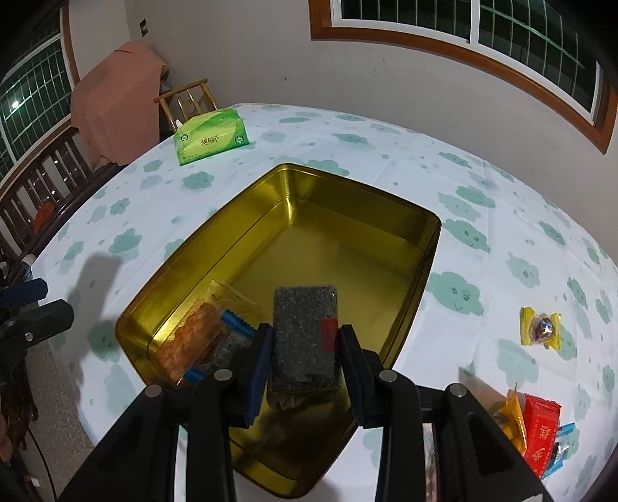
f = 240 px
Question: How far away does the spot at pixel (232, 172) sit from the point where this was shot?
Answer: 13.0 inches

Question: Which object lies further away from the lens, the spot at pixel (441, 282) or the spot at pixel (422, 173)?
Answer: The spot at pixel (422, 173)

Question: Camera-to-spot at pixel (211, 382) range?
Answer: 2.8 inches

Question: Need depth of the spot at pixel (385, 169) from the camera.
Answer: 12.3 inches

